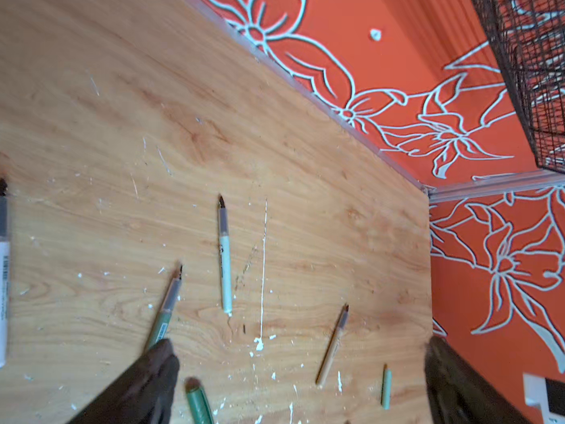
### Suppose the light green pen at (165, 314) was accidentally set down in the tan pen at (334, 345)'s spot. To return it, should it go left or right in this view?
Left.

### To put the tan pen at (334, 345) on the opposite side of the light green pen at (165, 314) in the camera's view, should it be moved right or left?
Left.

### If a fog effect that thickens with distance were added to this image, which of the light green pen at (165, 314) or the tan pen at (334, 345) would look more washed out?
The tan pen.

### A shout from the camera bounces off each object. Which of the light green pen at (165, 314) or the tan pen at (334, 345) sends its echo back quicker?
The light green pen.

